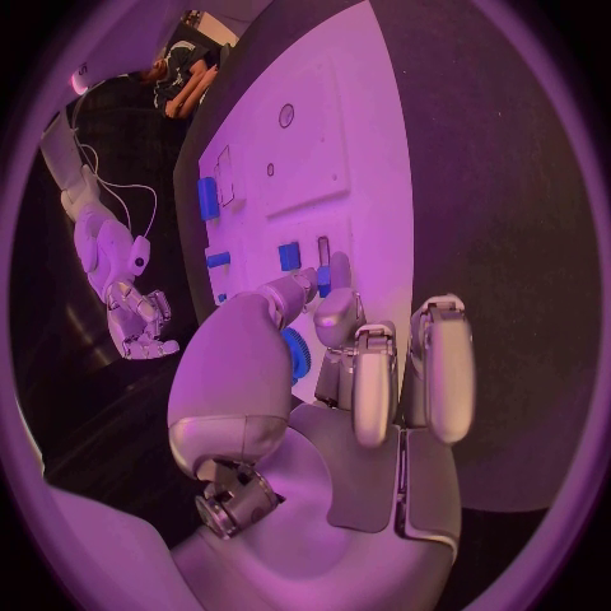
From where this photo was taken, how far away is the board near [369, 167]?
About 0.12 meters
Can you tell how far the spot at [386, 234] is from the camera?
About 0.13 meters
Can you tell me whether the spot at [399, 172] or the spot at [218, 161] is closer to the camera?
The spot at [399, 172]
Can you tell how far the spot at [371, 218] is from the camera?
About 0.13 meters
